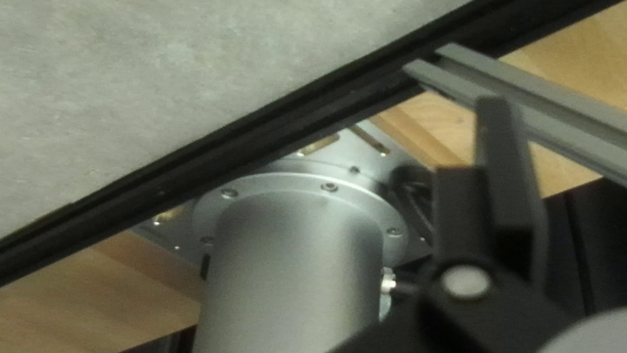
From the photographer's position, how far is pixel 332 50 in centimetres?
38.9

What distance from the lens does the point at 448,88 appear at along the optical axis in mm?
342

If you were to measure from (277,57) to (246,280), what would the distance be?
12.0 cm

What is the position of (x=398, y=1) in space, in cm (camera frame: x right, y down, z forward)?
(3.6, -7.4, 35.9)

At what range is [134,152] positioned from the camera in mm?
471

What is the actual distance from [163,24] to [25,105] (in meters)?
0.104

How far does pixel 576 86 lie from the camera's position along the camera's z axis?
1.309 ft

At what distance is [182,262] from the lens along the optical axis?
1.831ft

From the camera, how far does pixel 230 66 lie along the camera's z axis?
1.332ft

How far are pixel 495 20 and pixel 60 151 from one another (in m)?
0.251

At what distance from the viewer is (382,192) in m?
0.485

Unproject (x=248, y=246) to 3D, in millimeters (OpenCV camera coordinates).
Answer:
(-33, 36, 460)

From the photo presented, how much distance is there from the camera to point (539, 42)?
0.376 m

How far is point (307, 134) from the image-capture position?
16.28 inches

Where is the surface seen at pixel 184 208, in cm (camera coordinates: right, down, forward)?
(-7.0, 1.7, 49.1)

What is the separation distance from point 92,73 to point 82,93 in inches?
0.68
